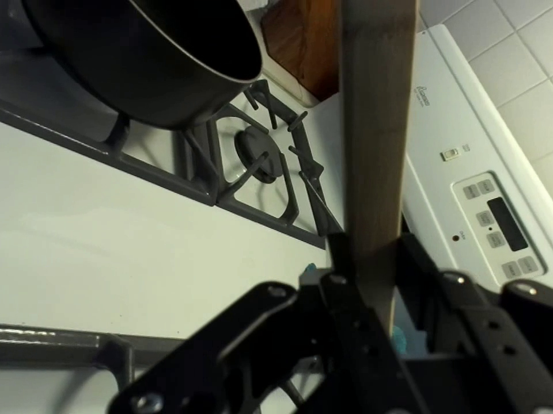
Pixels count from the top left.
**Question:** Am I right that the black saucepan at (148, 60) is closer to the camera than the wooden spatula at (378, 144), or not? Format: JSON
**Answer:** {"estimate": false}

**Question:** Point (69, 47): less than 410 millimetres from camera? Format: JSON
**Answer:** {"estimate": true}

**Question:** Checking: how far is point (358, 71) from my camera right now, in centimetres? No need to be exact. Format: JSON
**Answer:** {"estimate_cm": 12}

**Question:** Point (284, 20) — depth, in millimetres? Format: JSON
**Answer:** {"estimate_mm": 700}

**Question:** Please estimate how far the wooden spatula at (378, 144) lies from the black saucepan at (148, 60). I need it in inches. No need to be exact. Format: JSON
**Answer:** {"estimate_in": 9}

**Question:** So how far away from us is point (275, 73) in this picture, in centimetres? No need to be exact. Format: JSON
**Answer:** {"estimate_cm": 71}

